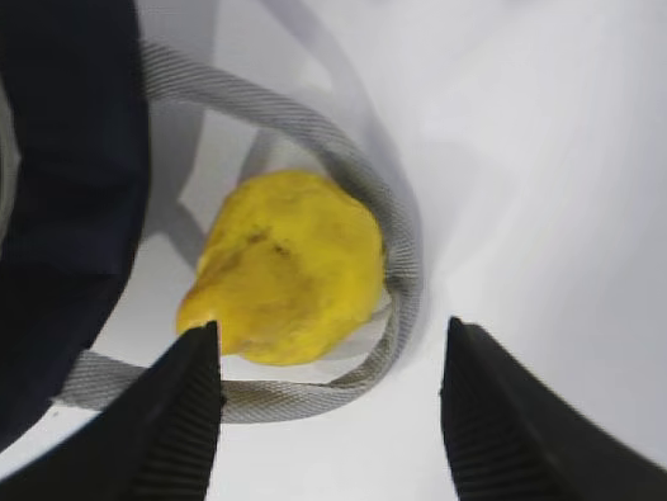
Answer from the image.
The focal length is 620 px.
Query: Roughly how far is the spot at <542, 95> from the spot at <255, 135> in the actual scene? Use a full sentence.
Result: The Euclidean distance from the spot at <542, 95> to the spot at <255, 135> measures 4.9 in.
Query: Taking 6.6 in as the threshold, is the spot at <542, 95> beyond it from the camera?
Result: yes
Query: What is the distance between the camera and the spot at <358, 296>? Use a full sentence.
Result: Looking through the camera, the spot at <358, 296> is about 9.0 in away.
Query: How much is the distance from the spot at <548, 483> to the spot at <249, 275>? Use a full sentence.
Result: Going straight from the spot at <548, 483> to the spot at <249, 275> covers 6.0 in.
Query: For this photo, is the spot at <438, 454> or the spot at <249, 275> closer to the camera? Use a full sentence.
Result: Depth-wise, of the spot at <438, 454> and the spot at <249, 275>, the nearer is the spot at <249, 275>.
